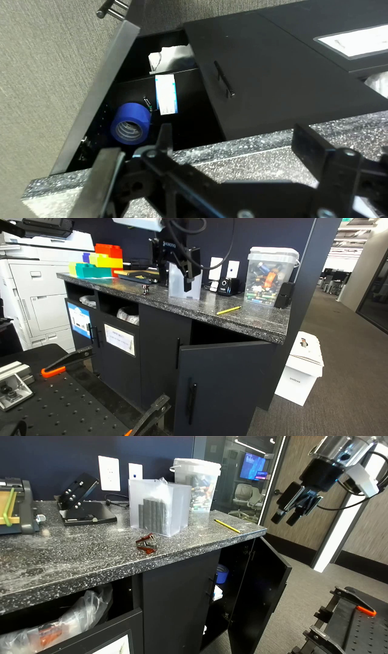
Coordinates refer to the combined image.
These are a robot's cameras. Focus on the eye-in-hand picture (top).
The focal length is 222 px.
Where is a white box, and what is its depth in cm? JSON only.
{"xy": [166, 95], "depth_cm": 66.0}
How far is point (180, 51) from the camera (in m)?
0.947
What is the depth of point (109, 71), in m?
0.288
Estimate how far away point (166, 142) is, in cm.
12.9
